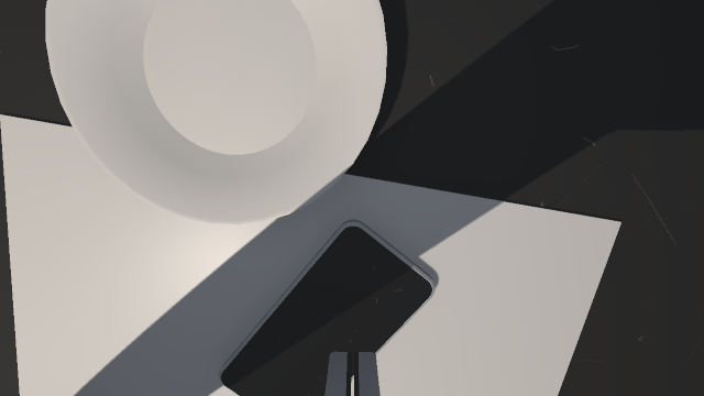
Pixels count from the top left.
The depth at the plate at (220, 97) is 18.8 centimeters.
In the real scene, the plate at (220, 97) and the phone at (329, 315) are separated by 14.4 centimeters, point to point.
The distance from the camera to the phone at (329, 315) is 21.1 centimeters.
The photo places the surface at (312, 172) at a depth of 18.2 centimeters.
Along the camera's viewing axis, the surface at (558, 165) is 19.5 centimeters out.
